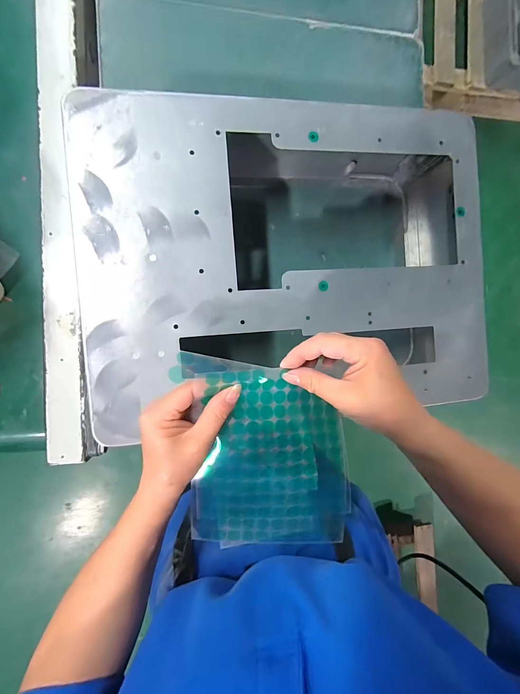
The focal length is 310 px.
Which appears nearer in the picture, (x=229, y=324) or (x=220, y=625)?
(x=220, y=625)

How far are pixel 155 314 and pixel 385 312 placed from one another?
25.3 centimetres

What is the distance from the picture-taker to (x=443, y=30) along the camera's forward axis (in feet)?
3.83

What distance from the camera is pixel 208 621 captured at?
0.22 metres

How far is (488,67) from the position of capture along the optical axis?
1.20m

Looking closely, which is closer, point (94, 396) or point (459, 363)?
point (94, 396)

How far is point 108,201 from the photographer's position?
0.974ft

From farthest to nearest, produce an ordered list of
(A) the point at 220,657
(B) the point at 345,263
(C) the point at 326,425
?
(B) the point at 345,263, (C) the point at 326,425, (A) the point at 220,657

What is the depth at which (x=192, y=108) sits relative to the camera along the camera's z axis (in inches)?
12.16

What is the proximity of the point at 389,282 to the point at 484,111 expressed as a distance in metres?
1.63

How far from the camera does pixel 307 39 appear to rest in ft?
1.55

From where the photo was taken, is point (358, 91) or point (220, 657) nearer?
point (220, 657)

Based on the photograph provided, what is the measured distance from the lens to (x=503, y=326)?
1.42 metres

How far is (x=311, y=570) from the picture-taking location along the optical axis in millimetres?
251

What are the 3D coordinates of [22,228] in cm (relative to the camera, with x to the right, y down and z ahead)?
(-30.9, -15.4, 39.7)

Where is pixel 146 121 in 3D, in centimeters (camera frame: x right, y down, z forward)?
(-11.1, -22.1, 30.0)

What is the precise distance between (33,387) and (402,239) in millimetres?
577

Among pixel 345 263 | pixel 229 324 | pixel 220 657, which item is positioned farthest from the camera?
pixel 345 263

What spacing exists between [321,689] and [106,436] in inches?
9.80

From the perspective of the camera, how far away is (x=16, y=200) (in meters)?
0.40

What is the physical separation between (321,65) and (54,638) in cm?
74.7

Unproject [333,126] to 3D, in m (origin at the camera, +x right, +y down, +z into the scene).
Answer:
(0.080, -0.240, 0.332)

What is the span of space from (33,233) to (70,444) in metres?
0.28
